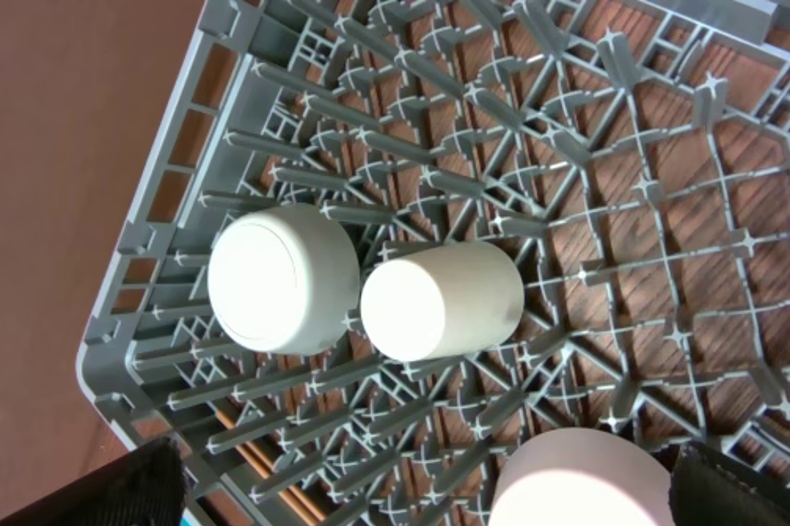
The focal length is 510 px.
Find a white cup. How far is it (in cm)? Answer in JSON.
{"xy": [442, 297], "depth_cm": 26.9}
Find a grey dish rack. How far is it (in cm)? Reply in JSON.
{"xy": [341, 413], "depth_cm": 41.7}
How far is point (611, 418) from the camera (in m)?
0.29
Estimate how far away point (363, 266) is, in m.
0.40
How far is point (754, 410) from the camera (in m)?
0.29
